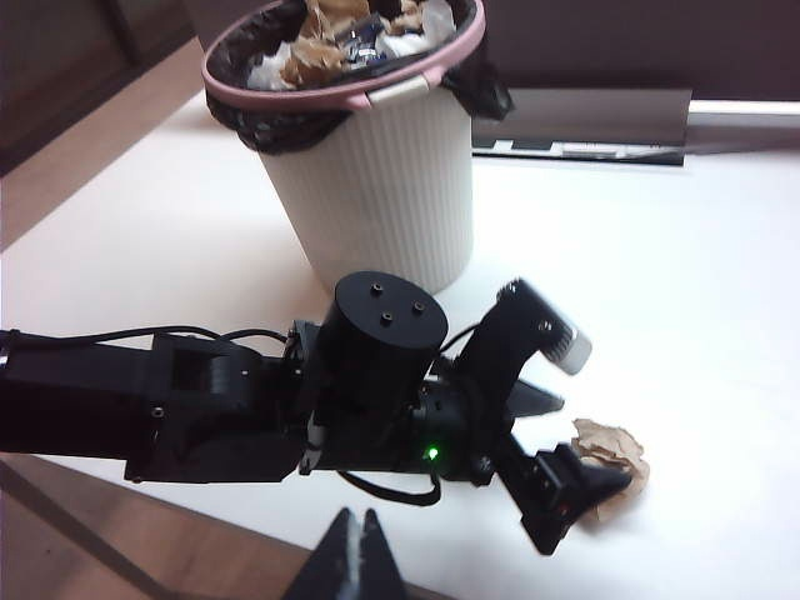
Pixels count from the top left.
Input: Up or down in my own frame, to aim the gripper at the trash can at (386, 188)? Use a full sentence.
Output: In gripper coordinates, the vertical direction toward the trash can at (386, 188) is down.
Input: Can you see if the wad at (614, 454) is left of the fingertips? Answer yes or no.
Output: No
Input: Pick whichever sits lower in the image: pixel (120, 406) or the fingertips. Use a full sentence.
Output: The fingertips are lower in the image.
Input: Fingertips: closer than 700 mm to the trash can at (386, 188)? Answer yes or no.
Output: Yes
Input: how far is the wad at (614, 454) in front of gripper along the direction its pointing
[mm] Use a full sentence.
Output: Counting only the direction the gripper points, the wad at (614, 454) is ahead of the jaw tips by 241 mm.
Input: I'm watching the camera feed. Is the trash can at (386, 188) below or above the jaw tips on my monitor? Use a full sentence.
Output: In the frame, the trash can at (386, 188) is above the jaw tips.
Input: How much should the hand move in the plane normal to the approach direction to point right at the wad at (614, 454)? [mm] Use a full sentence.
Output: In the end effector's frame, pointing the fingers straight at the wad at (614, 454) calls for a shift of 157 mm right and 238 mm down.
